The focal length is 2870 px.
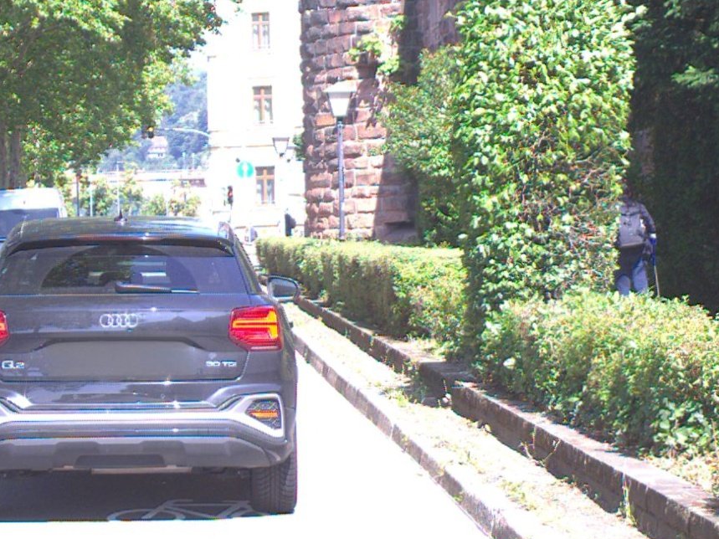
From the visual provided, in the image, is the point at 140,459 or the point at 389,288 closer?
the point at 140,459

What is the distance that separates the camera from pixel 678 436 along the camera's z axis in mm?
13386

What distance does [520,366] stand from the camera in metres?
19.1

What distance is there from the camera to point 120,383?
13564 millimetres

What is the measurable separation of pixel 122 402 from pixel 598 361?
11.4 ft

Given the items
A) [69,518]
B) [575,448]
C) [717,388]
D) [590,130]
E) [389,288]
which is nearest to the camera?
[717,388]

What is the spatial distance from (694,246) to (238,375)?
24.6m

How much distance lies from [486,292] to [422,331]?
5576mm

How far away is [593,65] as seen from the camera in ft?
64.6

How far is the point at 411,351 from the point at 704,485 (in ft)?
48.3

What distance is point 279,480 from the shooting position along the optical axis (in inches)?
550

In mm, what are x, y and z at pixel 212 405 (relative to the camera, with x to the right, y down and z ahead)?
(-694, 639, 13534)

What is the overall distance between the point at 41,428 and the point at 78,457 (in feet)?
0.75

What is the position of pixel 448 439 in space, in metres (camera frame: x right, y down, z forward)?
(0.55, 1.04, 17.69)

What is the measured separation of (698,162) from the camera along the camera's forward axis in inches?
1324

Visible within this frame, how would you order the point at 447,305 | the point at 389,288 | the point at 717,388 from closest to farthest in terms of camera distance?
the point at 717,388 → the point at 447,305 → the point at 389,288

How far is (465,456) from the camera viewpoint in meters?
16.3

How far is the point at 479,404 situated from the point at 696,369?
23.6 ft

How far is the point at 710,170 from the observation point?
108 ft

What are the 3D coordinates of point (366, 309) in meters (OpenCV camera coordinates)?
(0.09, 0.49, 35.44)

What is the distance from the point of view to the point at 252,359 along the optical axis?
539 inches

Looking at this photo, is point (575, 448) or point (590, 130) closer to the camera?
point (575, 448)

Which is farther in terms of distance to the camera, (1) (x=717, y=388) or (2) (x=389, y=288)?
(2) (x=389, y=288)
